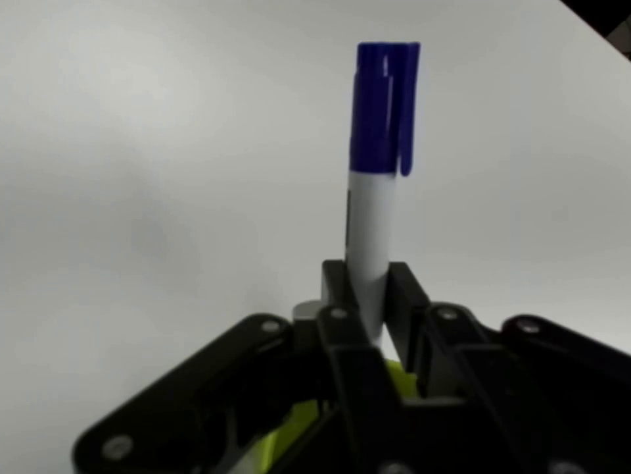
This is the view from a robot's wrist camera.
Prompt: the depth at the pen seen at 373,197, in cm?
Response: The camera is 14.9cm from the pen seen at 373,197.

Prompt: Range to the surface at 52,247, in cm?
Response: It's roughly 27.8cm from the lens.

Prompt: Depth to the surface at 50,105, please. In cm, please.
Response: About 30.3cm.

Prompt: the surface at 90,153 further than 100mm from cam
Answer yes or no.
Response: Yes.

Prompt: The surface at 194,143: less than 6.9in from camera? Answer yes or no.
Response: No.

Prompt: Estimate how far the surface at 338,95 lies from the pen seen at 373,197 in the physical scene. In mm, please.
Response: It's about 205mm.

